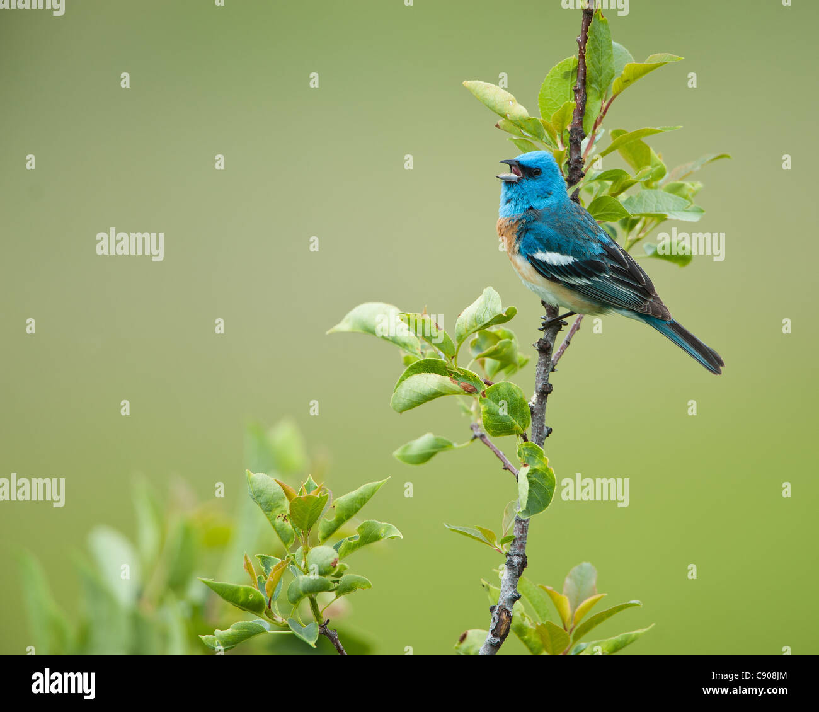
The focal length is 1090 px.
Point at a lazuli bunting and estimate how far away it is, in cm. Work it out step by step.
Location: (578, 254)
Edge pixels: (498, 177), (721, 372)
Apparent span = √((721 − 498)² + (372 − 177)²) = 296 px
Real span ≈ 13.3 cm
Distance from the camera = focal length × real span ÷ apparent span = 1090 × 13.3 ÷ 296 = 49.0 cm
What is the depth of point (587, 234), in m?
0.49
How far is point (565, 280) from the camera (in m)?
0.48
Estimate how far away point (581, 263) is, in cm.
48.2
